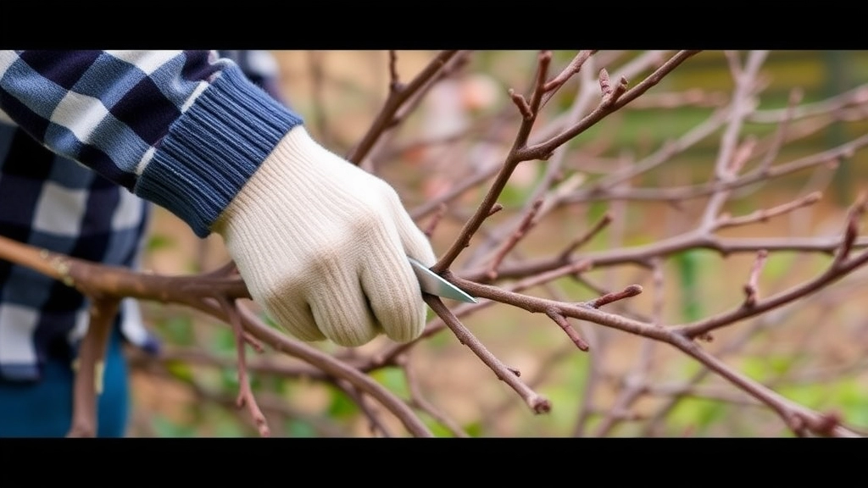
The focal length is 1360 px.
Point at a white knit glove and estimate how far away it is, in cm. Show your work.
Pixel: (325, 247)
Endpoints: (254, 173), (414, 338)
Apparent span = sqrt((414 - 254)^2 + (338 - 173)^2) = 230 px
True span: about 12.5 cm
Distance from the camera = focal length * true span / apparent span = 1360 * 12.5 / 230 = 73.9 cm
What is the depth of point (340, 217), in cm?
73.0
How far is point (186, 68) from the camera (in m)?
0.74
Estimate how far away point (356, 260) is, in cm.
73.6
